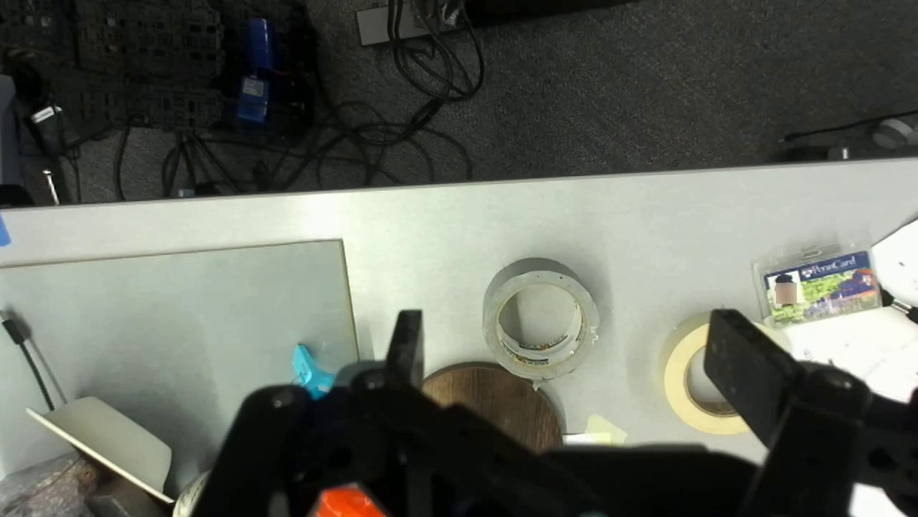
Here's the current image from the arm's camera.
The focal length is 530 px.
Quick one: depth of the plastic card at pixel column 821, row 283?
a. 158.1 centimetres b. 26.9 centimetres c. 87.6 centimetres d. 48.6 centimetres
d
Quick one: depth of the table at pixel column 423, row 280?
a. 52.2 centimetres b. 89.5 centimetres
a
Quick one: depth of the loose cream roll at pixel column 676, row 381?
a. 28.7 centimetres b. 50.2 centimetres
b
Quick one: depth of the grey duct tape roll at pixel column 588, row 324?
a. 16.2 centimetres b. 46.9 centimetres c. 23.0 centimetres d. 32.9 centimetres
b
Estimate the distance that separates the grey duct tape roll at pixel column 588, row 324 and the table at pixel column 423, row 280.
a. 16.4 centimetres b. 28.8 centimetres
a
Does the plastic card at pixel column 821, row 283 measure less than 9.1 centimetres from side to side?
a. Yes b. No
a
